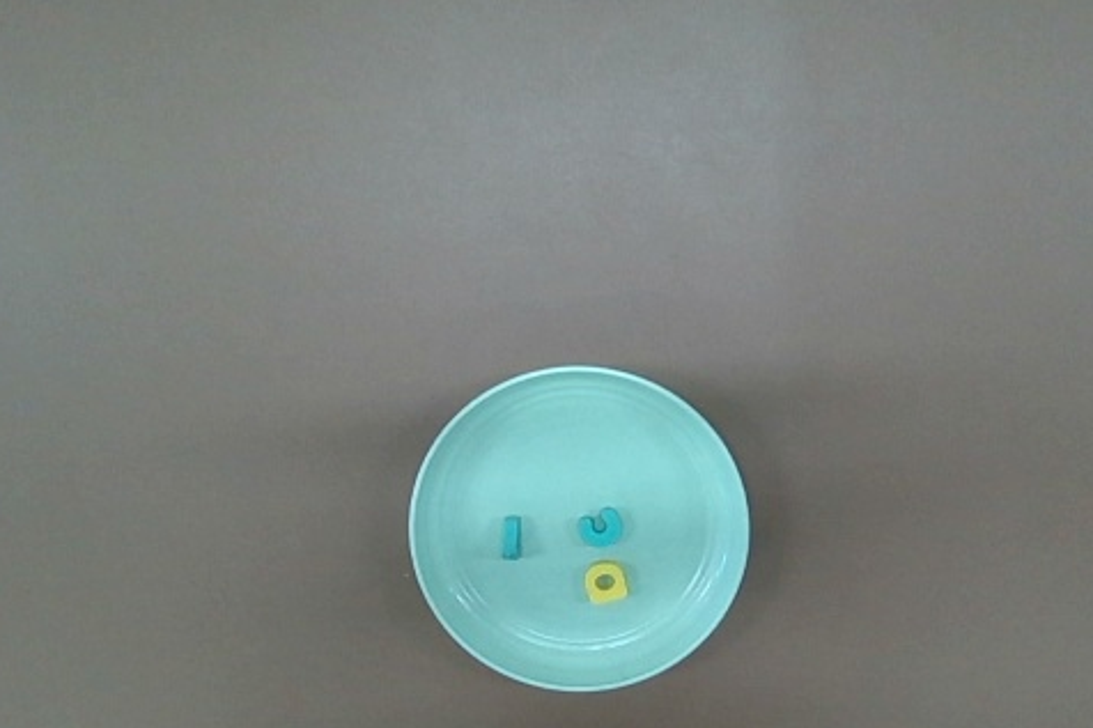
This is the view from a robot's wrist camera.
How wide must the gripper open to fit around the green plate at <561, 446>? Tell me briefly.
The breadth of the green plate at <561, 446> is about 19.6 cm.
